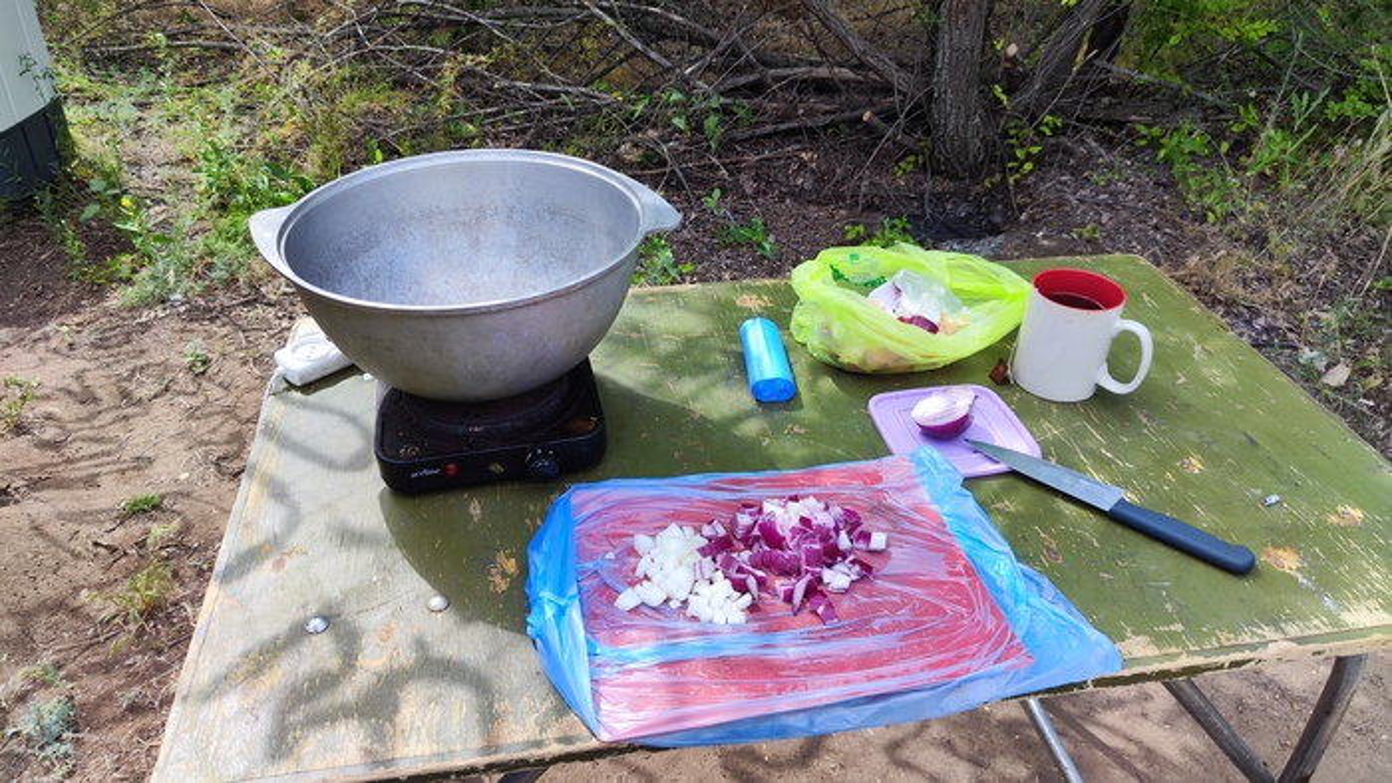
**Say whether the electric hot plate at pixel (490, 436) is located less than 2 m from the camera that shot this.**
yes

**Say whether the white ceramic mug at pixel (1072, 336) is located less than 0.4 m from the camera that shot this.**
no

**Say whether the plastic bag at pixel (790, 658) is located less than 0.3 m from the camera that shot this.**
no

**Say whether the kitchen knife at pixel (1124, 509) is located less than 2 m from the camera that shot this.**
yes

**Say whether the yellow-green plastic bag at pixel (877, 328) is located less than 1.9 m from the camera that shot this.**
yes

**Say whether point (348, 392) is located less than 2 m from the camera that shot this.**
yes

